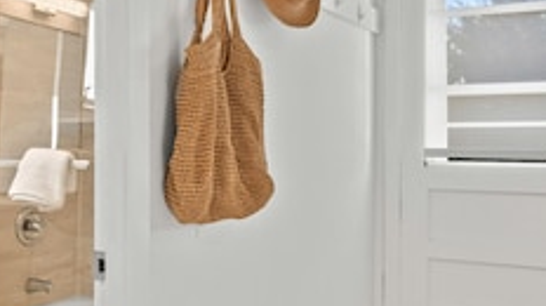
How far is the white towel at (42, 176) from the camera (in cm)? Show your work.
Opposite edges: (59, 149), (38, 210)
Actual size ~ 26.7 cm
Size in the image = sqrt((59 - 38)**2 + (210 - 149)**2) = 65 px
Focal length ~ 710 px
Distance from the camera = focal length * actual size / size in the image = 710 * 26.7 / 65 = 291.6 cm
